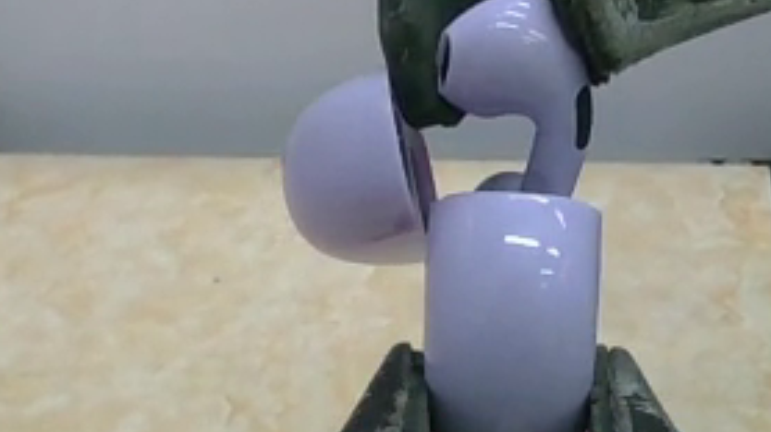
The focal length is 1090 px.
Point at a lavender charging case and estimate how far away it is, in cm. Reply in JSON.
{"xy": [511, 292], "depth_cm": 12.0}
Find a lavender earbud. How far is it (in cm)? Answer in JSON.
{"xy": [506, 62], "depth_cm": 11.7}
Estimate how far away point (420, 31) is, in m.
0.122
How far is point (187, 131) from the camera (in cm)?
92.2
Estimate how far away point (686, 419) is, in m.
0.558
